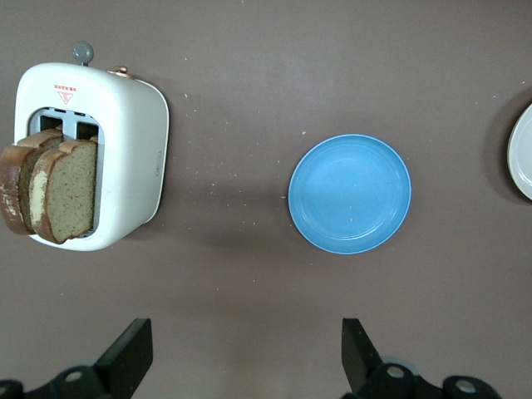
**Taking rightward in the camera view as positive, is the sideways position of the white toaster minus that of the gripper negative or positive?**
Negative

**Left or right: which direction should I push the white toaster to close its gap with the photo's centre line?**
Right

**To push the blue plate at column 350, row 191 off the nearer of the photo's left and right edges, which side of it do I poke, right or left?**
Left

